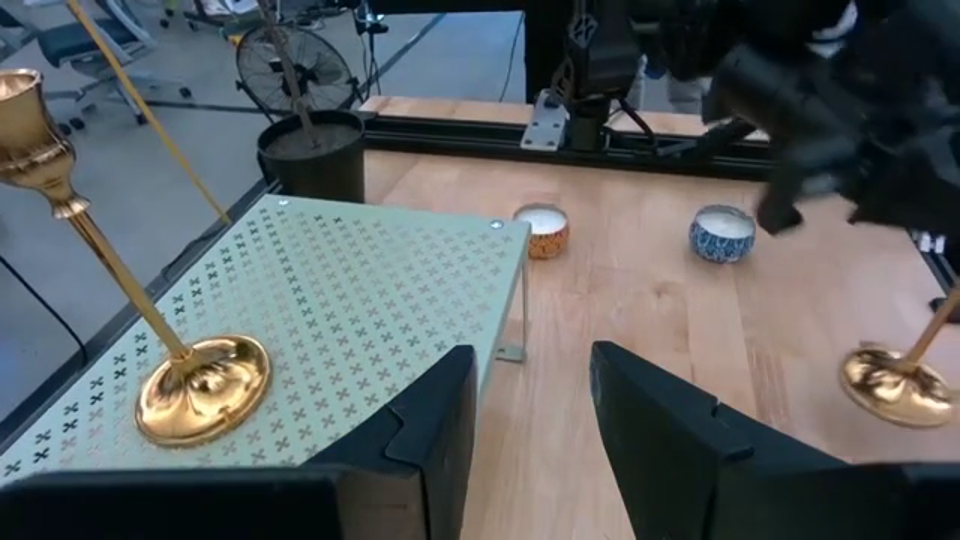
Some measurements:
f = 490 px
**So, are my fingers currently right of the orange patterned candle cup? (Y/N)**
N.

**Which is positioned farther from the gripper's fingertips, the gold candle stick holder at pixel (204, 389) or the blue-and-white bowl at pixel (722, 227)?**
The blue-and-white bowl.

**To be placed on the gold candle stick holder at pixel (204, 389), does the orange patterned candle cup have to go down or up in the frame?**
Down.

